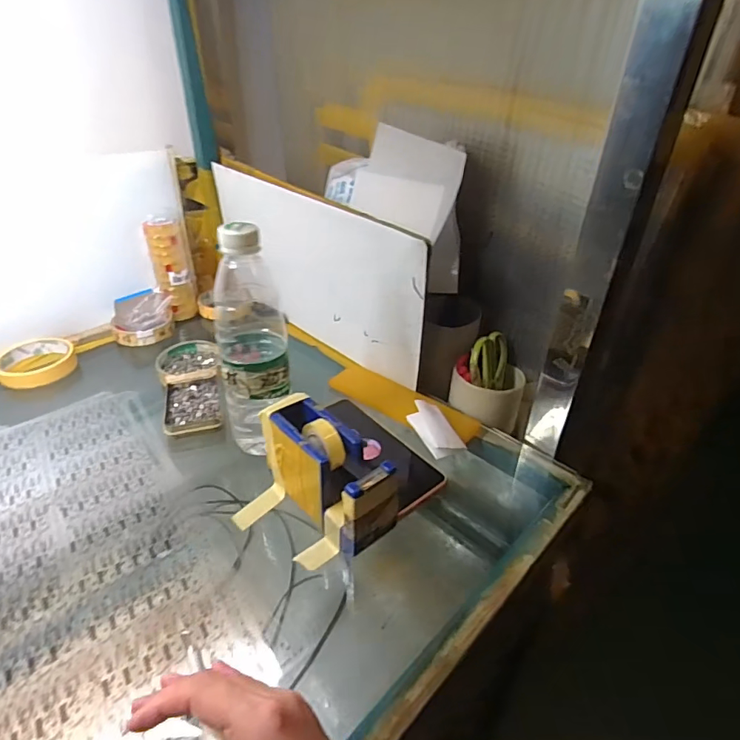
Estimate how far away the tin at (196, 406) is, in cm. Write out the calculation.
Edge pixels: (193, 381), (193, 433)
True size ≈ 6.0 cm
Size in the image = 433 − 381 = 52 px
Focal length ≈ 480 px
Distance from the camera = focal length × true size ÷ size in the image = 480 × 6.0 ÷ 52 = 55.4 cm
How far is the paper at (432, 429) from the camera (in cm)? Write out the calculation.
Edge pixels: (414, 400), (454, 452)
True size ≈ 6.9 cm
Size in the image = √((454 − 414)² + (452 − 400)²) = 66 px
Distance from the camera = focal length × true size ÷ size in the image = 480 × 6.9 ÷ 66 = 50.2 cm
